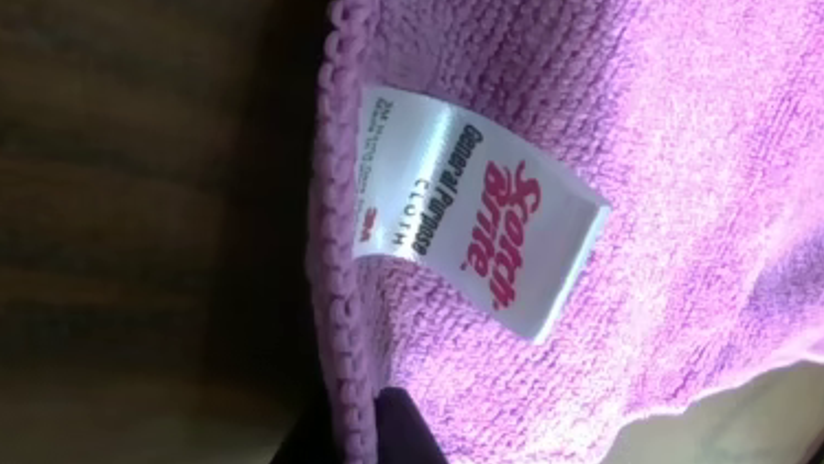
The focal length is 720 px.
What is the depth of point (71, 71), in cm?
6.0
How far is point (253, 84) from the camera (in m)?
0.072
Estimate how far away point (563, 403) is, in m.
0.121
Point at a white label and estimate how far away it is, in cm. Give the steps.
Location: (477, 210)
Opposite edges: (432, 266), (499, 125)
Size in pixels = sqrt((499 - 432)^2 + (266 - 125)^2) = 156 px
Real size ≈ 1.9 cm
Depth = focal length * real size / size in pixels = 720 * 1.9 / 156 = 8.8 cm
